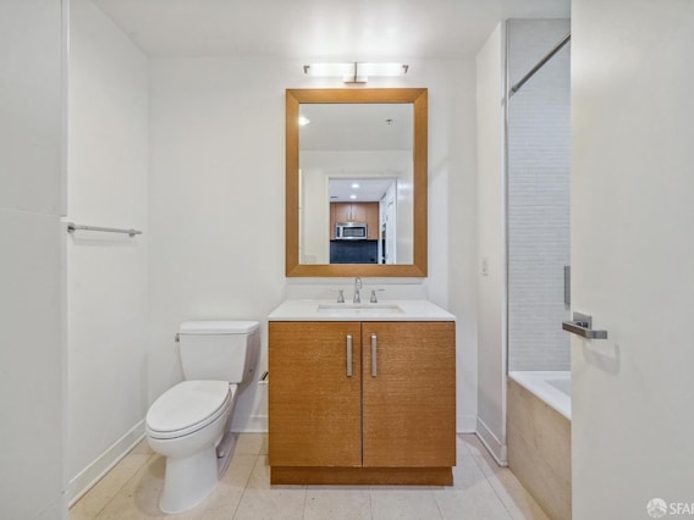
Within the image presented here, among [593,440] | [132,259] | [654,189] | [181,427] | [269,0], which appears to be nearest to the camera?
[654,189]

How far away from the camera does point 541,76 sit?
1.92 metres

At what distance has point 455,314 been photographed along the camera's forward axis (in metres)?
2.31

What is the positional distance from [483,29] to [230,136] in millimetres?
1538

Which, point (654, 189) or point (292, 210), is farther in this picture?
point (292, 210)

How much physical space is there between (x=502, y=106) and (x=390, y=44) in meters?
0.73

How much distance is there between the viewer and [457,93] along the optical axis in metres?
2.30

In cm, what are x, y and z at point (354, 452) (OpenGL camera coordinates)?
(3, -87, -169)

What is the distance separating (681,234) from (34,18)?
1167 mm

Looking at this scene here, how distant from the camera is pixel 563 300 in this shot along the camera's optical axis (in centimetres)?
196

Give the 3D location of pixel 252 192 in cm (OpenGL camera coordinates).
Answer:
(-58, 41, -227)

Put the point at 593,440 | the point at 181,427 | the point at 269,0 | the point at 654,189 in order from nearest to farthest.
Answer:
1. the point at 654,189
2. the point at 593,440
3. the point at 181,427
4. the point at 269,0

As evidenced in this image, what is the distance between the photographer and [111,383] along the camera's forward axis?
191 centimetres

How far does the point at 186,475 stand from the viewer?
1611 mm

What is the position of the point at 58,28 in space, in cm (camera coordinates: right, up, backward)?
(-37, 30, -47)

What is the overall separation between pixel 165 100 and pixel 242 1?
814 millimetres

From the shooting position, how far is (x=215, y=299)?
7.46 ft

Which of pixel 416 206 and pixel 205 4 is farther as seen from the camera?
pixel 416 206

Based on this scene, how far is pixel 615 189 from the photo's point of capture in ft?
3.27

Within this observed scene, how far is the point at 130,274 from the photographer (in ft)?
6.82

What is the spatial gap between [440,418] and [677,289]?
1113mm

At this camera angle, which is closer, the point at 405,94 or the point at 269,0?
the point at 269,0

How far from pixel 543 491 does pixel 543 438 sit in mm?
223
